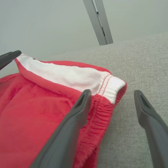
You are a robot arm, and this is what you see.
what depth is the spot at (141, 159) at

The camera is 8.5 cm from the spot at (141, 159).

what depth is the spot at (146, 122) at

The camera is 7.0 cm from the spot at (146, 122).

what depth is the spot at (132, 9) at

The camera is 43.8 cm from the spot at (132, 9).

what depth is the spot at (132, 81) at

The camera is 14.6 cm from the spot at (132, 81).

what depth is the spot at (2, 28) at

The camera is 70.8 cm from the spot at (2, 28).

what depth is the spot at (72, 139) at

The camera is 7.2 cm from the spot at (72, 139).

